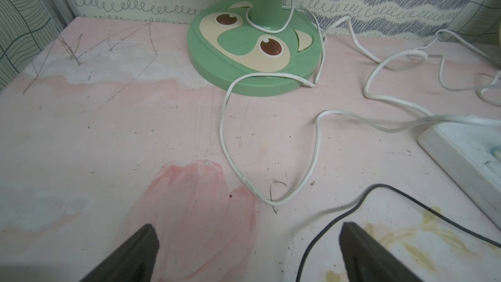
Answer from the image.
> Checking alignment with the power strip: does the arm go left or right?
right
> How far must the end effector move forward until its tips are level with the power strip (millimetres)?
119 millimetres
